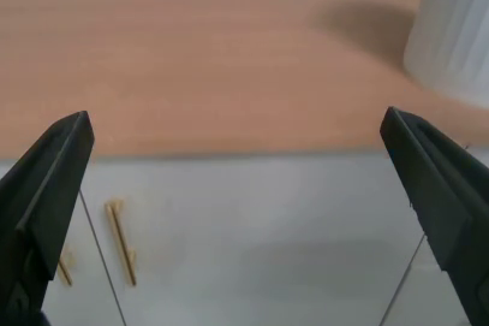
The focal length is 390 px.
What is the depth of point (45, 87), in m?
0.443
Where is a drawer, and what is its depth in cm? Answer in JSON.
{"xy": [274, 238], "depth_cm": 47.5}
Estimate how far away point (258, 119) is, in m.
0.384
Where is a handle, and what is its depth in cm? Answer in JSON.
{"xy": [113, 206], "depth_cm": 41.2}
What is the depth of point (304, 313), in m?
0.624
